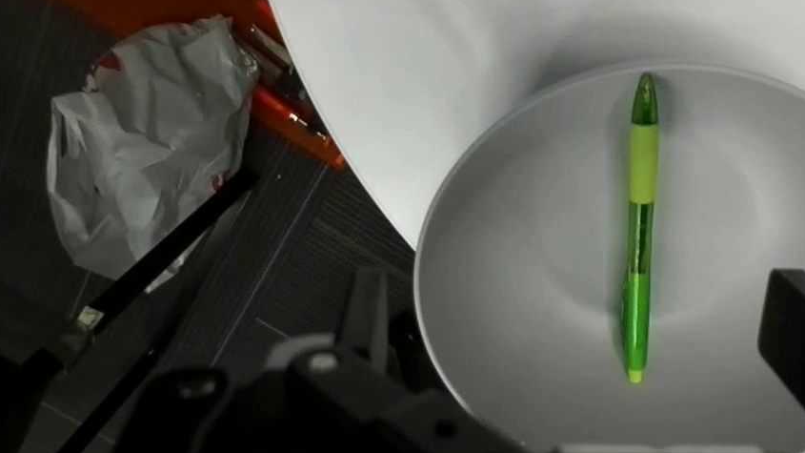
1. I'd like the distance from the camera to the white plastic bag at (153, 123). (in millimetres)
around 892 millimetres
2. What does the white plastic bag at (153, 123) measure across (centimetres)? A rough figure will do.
around 23 centimetres
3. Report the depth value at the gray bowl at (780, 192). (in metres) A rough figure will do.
around 0.29 metres
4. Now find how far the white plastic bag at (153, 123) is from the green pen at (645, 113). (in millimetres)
around 773 millimetres
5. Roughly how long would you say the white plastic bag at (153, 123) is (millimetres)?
around 346 millimetres
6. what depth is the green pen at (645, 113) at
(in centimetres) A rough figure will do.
around 26 centimetres
